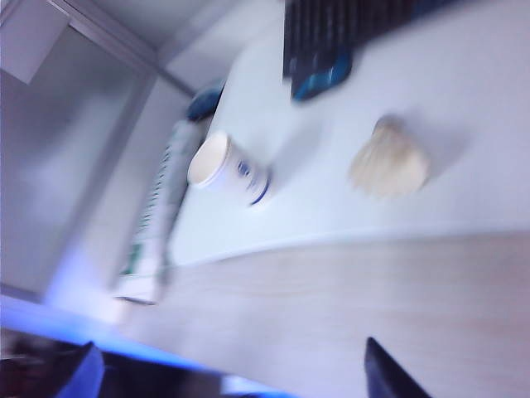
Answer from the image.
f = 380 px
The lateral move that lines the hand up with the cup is five centimetres left.
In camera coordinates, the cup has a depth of forty-three centimetres.
